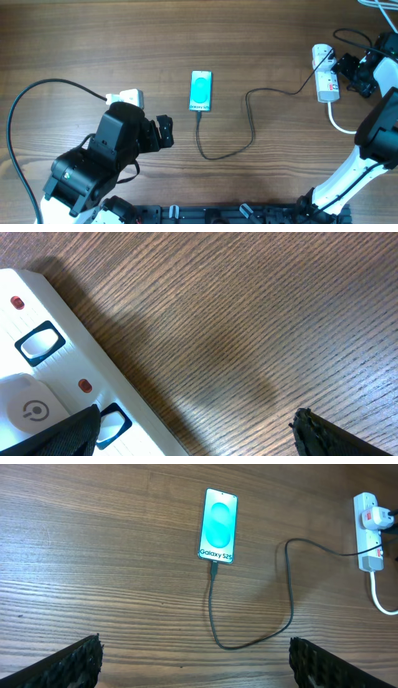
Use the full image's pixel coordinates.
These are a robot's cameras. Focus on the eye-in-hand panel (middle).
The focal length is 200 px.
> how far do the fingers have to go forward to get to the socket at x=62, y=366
1.5cm
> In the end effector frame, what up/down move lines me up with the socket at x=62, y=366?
Up: 1.9cm
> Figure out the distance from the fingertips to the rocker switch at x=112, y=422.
4.3cm
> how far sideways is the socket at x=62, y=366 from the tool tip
Left: 6.8cm
